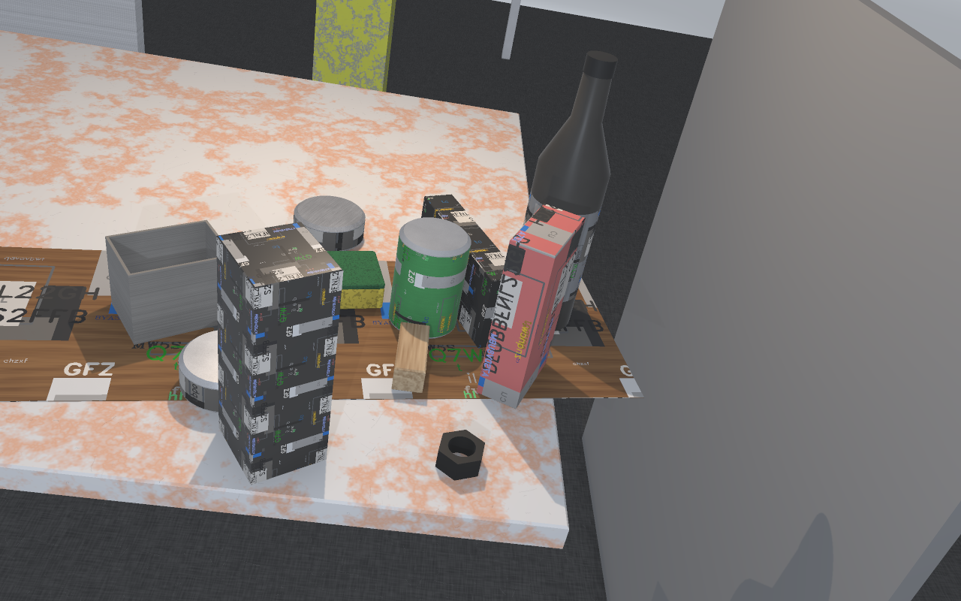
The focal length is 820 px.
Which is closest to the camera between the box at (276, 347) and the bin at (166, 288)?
The box.
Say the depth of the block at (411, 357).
79.5 centimetres.
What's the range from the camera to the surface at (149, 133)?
115.1 centimetres.
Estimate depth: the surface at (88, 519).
150.7 centimetres.
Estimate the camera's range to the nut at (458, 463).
70.2 centimetres.
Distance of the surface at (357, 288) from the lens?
87.5 centimetres.
